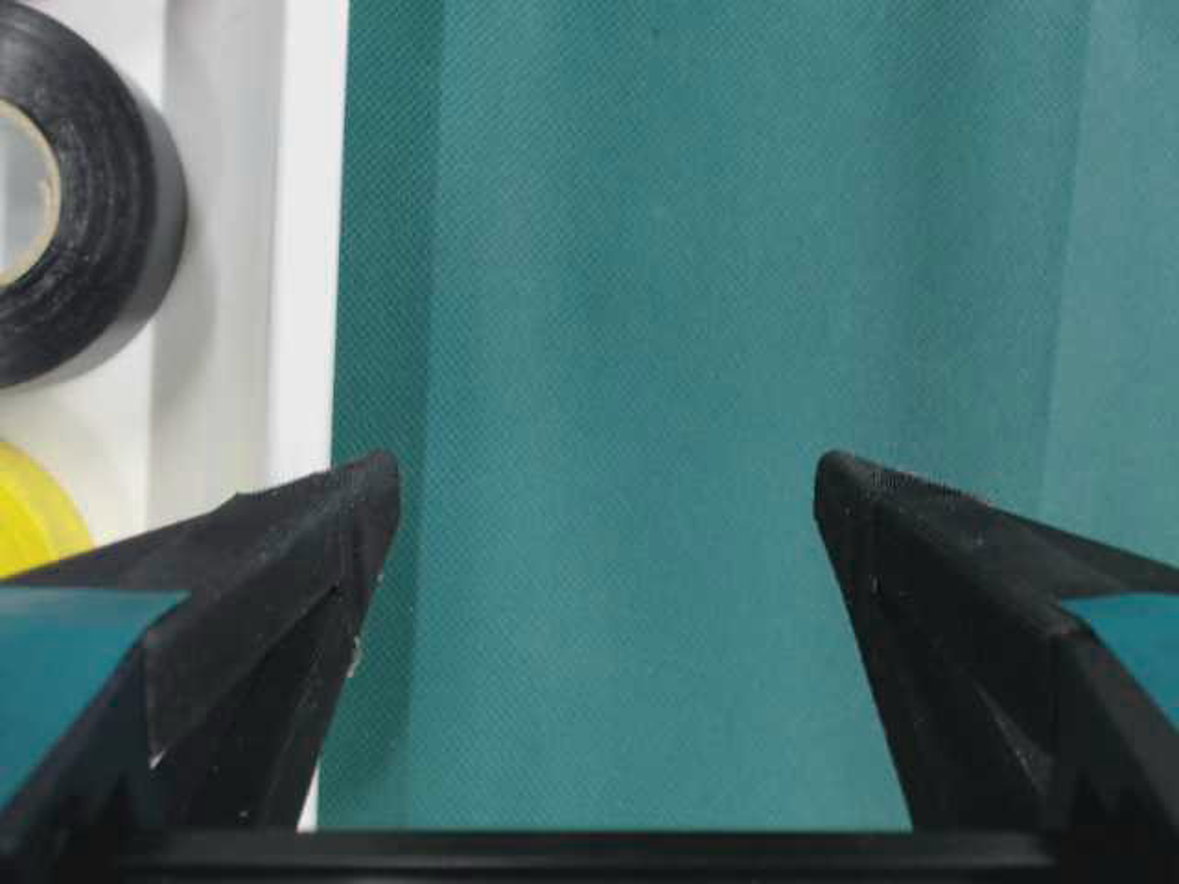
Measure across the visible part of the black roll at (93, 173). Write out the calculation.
Actual span ≈ 5.7 cm
Endpoints: (93, 48), (93, 365)
Span in the image = 365 − 48 = 317 px
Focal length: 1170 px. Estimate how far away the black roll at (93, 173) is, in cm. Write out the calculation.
Depth = focal length × actual span ÷ span in the image = 1170 × 5.7 ÷ 317 = 21.0 cm
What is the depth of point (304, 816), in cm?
18.9
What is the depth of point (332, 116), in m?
0.186
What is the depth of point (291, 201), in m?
0.184
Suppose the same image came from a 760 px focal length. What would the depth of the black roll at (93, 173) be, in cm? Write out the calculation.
Depth = focal length × actual span ÷ span in the image = 760 × 5.7 ÷ 317 = 13.7 cm
